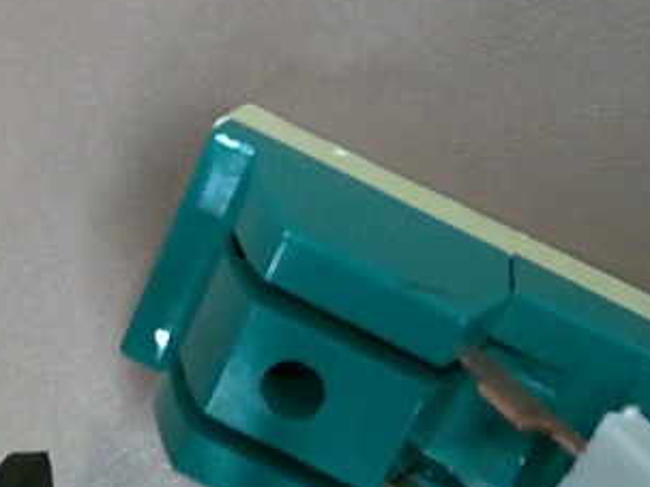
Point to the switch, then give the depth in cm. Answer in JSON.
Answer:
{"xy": [374, 370], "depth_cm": 11.1}

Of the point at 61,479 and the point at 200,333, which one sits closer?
the point at 200,333

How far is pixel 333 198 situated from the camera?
0.124 m

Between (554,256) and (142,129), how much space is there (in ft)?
0.259

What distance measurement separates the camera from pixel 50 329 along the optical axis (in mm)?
173

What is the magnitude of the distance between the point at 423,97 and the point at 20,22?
0.252 feet

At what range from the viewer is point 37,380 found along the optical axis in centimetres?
17.7

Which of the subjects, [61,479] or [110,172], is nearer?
[110,172]

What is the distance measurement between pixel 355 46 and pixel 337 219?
41mm

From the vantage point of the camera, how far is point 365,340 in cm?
11.2

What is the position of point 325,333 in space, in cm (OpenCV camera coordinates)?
(0.0, 1.2, 11.1)

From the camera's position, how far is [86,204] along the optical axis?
163 mm

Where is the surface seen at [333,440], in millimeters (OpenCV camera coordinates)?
(1, 26, 114)

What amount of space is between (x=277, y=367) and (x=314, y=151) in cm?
4.1

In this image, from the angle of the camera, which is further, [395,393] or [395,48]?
[395,48]

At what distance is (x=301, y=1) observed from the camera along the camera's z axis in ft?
0.473

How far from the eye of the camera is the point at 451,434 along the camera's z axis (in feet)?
0.412

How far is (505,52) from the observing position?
141 millimetres
